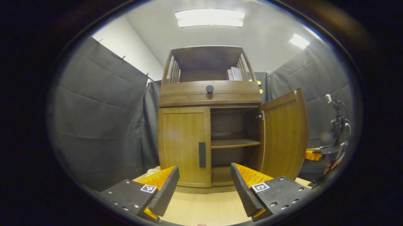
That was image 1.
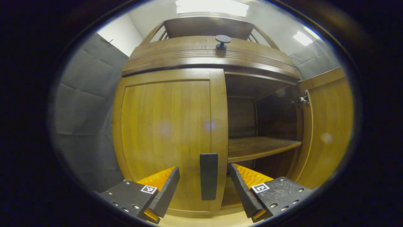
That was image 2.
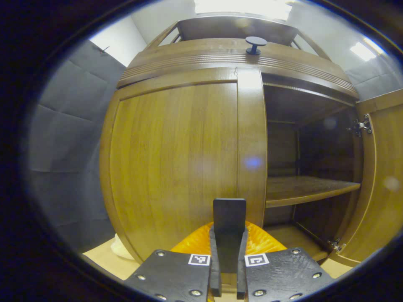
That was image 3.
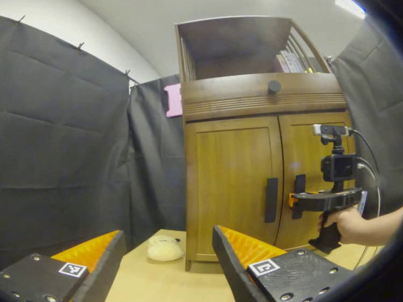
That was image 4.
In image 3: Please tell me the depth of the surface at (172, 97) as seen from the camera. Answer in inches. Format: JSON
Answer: {"estimate_in": 3.1}
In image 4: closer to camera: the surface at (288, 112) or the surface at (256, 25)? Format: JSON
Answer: {"estimate": "surface at (288, 112)"}
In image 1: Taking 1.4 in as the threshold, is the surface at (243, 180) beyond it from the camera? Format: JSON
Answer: {"estimate": true}
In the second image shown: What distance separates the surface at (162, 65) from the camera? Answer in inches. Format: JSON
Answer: {"estimate_in": 3.2}
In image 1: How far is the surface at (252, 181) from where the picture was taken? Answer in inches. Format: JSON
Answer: {"estimate_in": 3.0}
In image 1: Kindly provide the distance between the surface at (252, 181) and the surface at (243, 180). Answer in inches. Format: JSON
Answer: {"estimate_in": 0.5}
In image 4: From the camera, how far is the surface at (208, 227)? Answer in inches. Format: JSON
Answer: {"estimate_in": 19.3}
